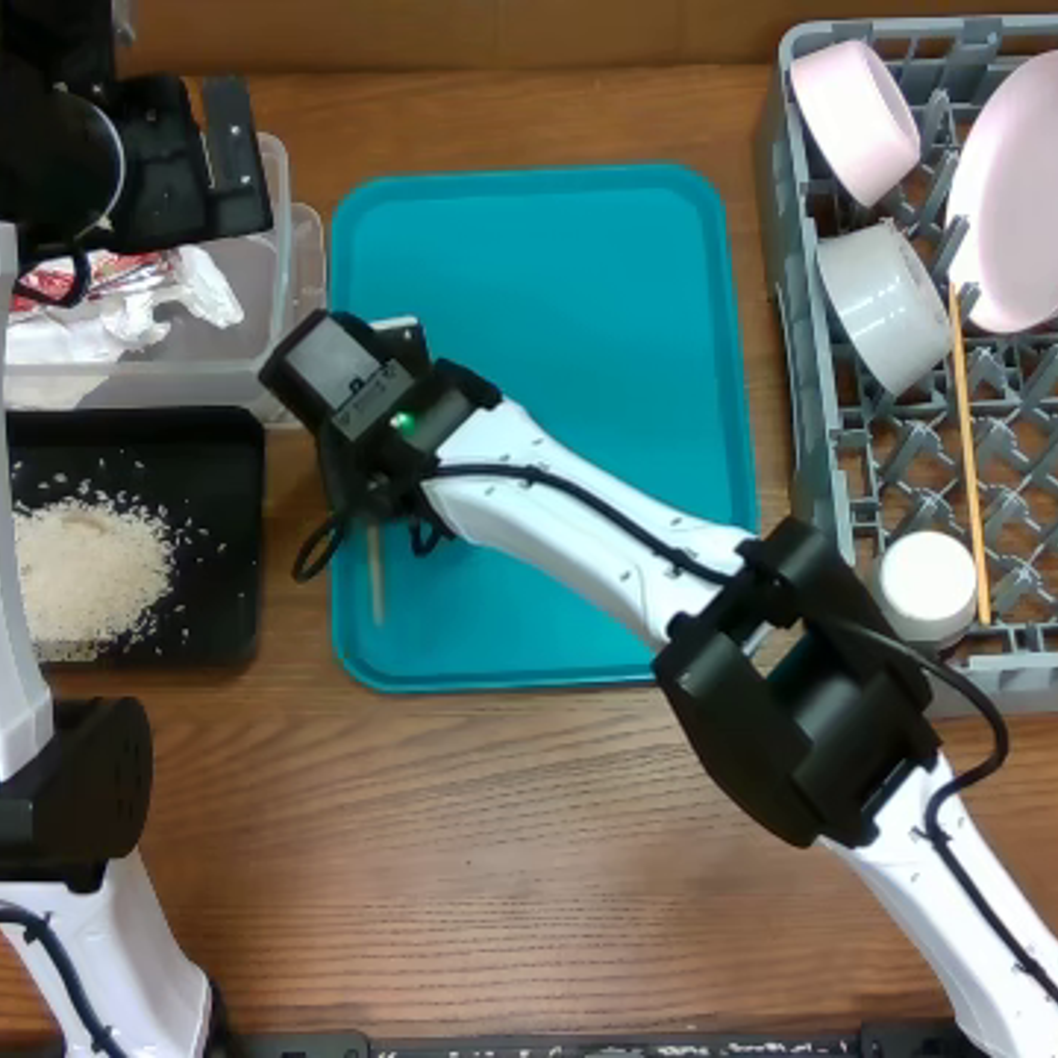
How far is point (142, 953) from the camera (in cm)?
60.5
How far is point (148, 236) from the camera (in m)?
0.563
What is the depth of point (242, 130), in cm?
57.4
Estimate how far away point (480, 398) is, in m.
0.677
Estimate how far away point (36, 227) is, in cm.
52.2
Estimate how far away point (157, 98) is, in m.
0.556
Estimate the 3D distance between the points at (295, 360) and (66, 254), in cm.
17.8
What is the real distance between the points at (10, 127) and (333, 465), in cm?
45.1
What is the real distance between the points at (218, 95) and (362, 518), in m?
0.334
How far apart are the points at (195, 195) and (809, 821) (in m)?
0.368
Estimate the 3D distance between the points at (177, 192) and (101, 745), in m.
0.231
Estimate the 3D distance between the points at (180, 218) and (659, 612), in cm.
25.9
